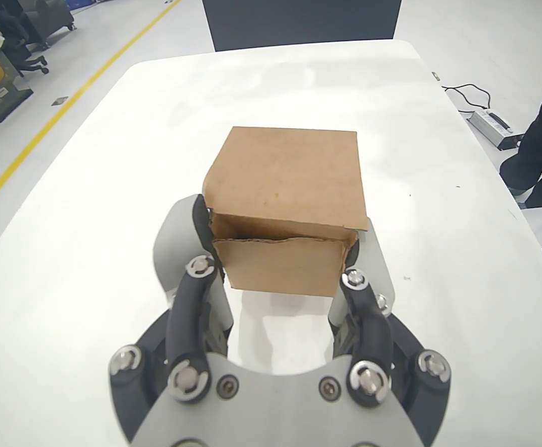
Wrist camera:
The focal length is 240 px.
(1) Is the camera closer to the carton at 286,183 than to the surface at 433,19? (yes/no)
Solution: yes
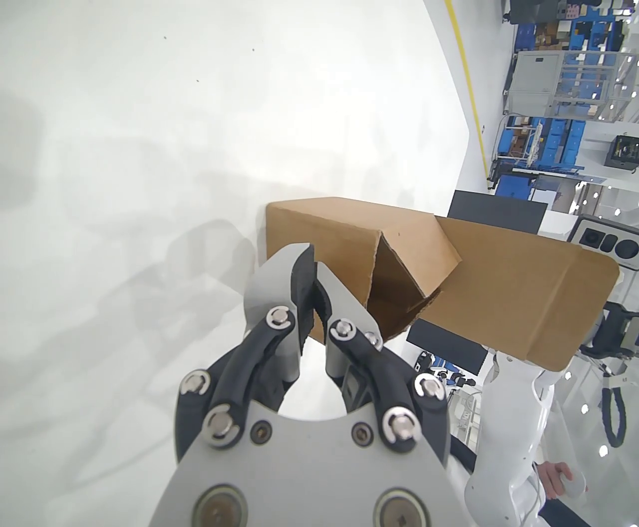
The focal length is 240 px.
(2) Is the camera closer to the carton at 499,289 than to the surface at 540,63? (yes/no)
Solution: yes
